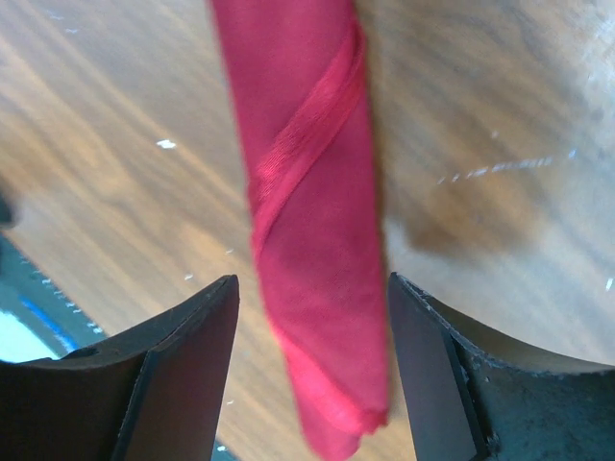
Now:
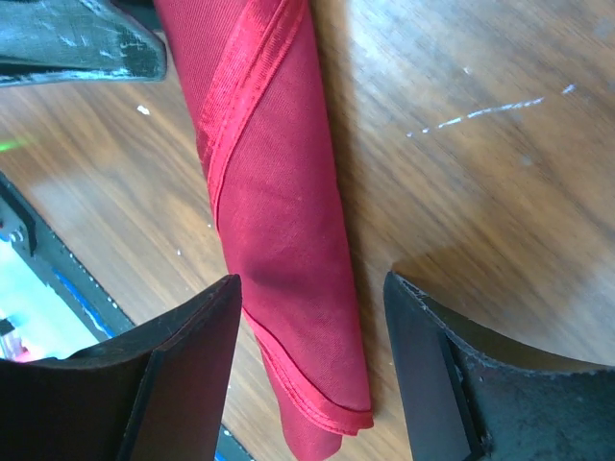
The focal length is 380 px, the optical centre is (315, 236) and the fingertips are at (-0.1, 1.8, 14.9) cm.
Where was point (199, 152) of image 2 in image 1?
[251, 192]
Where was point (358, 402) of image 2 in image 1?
[382, 405]
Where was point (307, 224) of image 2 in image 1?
[346, 254]
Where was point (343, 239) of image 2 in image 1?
[376, 265]
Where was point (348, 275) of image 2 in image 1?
[378, 294]
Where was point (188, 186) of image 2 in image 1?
[209, 216]
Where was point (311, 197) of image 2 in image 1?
[352, 232]
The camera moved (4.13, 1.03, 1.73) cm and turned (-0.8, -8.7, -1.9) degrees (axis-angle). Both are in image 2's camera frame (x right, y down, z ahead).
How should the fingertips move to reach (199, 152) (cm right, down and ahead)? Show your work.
Same point in image 1: (251, 192)
Lens distortion: small
Without the rotation = (251, 192) rotated by (0.8, 8.7, 1.9) degrees = (311, 186)
Disparity in x = 311 - 199 = 112 px
Pixels from centre = 311 - 315 = -4 px
Depth = (focal length · move right - pixels from centre · move ahead) / disparity = (380 · 4.13 - (-4) · 1.73) / 112 = (1569.4 - (-6.92)) / 112 = 1576.32 / 112 = 14.1 cm
Right of the camera = (x - centre x) · depth / focal length = (199 - 315) · 14.1 / 380 = -4.3 cm
Down from the camera = (y - centre y) · depth / focal length = (152 - 236) · 14.1 / 380 = -3.1 cm
Offset = (right, down, depth) - fingertips = (-4.3, -3.1, 14.1) - (-0.1, 1.8, 14.9) = (-4.2, -4.9, -0.8) cm
Would the fingertips close on that exact spot? no
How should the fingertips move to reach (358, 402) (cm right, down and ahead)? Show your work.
Same point in image 1: (382, 405)
Lens distortion: small
Without the rotation = (382, 405) rotated by (0.8, 8.7, 1.9) degrees = (437, 408)
Disparity in x = 437 - 358 = 79 px
Pixels from centre = 437 - 315 = 122 px
Depth = (focal length · move right - pixels from centre · move ahead) / disparity = (380 · 4.13 - 122 · 1.73) / 79 = (1569.4 - 211.06) / 79 = 1358.34 / 79 = 17.2 cm
Right of the camera = (x - centre x) · depth / focal length = (358 - 315) · 17.2 / 380 = 1.9 cm
Down from the camera = (y - centre y) · depth / focal length = (402 - 236) · 17.2 / 380 = 7.5 cm
Offset = (right, down, depth) - fingertips = (1.9, 7.5, 17.2) - (-0.1, 1.8, 14.9) = (2.0, 5.7, 2.3) cm
Would the fingertips close on that exact spot? no
